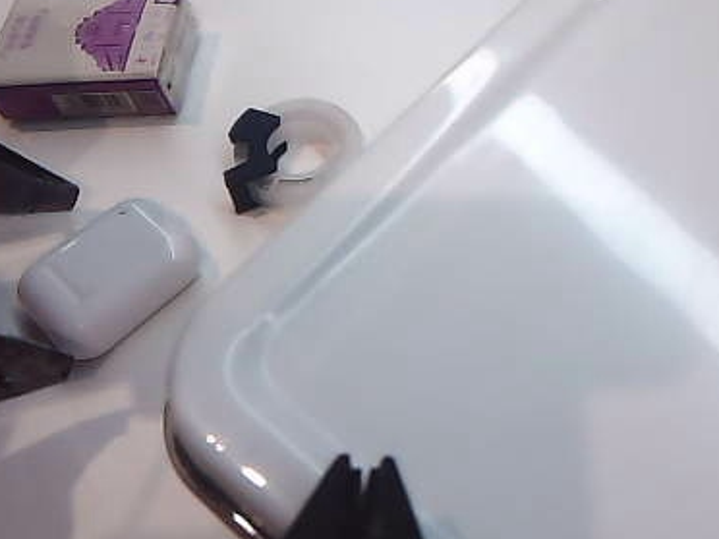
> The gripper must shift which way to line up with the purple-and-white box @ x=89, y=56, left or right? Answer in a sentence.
Aligning the TCP with the purple-and-white box @ x=89, y=56 requires a shift to the left.
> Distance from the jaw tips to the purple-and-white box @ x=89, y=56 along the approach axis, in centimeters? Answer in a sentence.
The forward distance from the fingertips along the gripper's pointing direction to the purple-and-white box @ x=89, y=56 is 26.0 cm.
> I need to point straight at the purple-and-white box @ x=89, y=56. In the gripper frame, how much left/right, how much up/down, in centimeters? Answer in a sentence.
To center the purple-and-white box @ x=89, y=56 on the tool axis, the gripper moves 14.3 cm to the left and 7.3 cm down.
